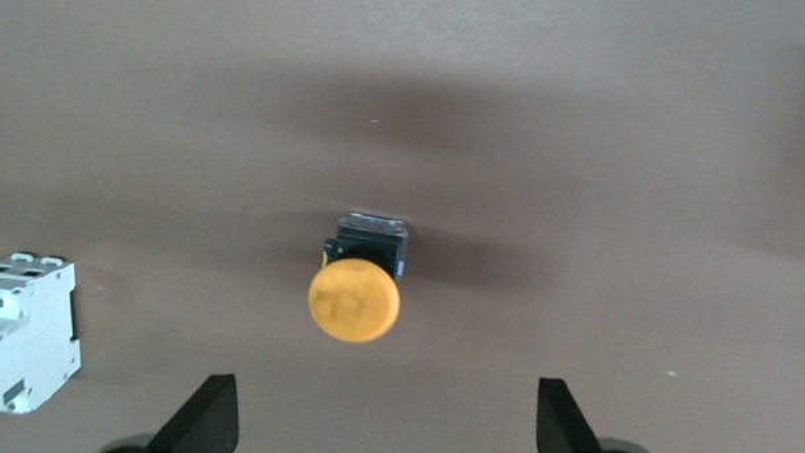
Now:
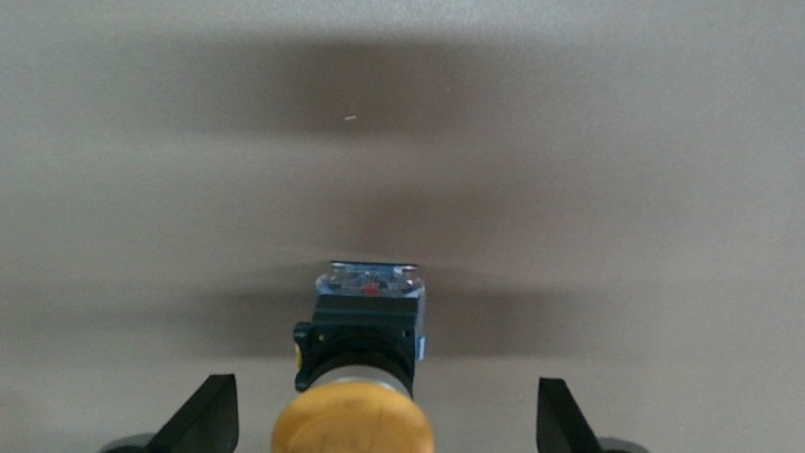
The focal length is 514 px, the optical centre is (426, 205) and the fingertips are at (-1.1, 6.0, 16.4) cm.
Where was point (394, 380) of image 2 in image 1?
[382, 269]
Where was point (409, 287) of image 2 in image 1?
[398, 231]
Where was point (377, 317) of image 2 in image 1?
[375, 242]
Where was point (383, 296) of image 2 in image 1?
[381, 233]
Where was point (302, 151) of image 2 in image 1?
[340, 140]
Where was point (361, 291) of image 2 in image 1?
[367, 229]
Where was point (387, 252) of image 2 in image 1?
[388, 211]
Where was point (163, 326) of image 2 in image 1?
[234, 239]
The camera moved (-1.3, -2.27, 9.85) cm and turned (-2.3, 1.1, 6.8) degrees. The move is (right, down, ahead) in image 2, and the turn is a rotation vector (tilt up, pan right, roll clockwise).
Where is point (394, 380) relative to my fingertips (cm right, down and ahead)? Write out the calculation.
Same point in image 1: (382, 269)
Lens distortion: small
With the camera's turn undone = (382, 269) rotated by (2.3, -1.1, -6.8) degrees = (379, 254)
Disparity in y = 254 - 380 = -126 px
Pixels from centre = 254 - 205 = 49 px
Depth = (focal length * move down - pixels from centre * move ahead) / disparity = (514 * (-2.27) - 49 * 9.85) / (-126) = (-1166.78 - 482.65) / (-126) = -1649.43 / (-126) = 13.1 cm
Right of the camera = (x - centre x) * depth / focal length = (394 - 426) * 13.1 / 514 = -0.8 cm
Down from the camera = (y - centre y) * depth / focal length = (380 - 205) * 13.1 / 514 = 4.5 cm
Offset = (right, down, depth) - fingertips = (-0.8, 4.5, 13.1) - (-1.1, 6.0, 16.4) = (0.3, -1.5, -3.3) cm
If I closed now, would that point be between the fingertips? no
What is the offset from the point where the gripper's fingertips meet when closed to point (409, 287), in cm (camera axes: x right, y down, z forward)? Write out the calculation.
Same point in image 1: (398, 231)
Lens distortion: small
With the camera's turn undone = (398, 231) rotated by (2.3, -1.1, -6.8) degrees = (390, 214)
Disparity in y = 214 - 287 = -73 px
Pixels from centre = 214 - 205 = 9 px
Depth = (focal length * move down - pixels from centre * move ahead) / disparity = (514 * (-2.27) - 9 * 9.85) / (-73) = (-1166.78 - 88.65) / (-73) = -1255.43 / (-73) = 17.2 cm
Right of the camera = (x - centre x) * depth / focal length = (409 - 426) * 17.2 / 514 = -0.6 cm
Down from the camera = (y - centre y) * depth / focal length = (287 - 205) * 17.2 / 514 = 2.7 cm
Offset = (right, down, depth) - fingertips = (-0.6, 2.7, 17.2) - (-1.1, 6.0, 16.4) = (0.5, -3.3, 0.8) cm
If I closed now, would that point be between the fingertips? no
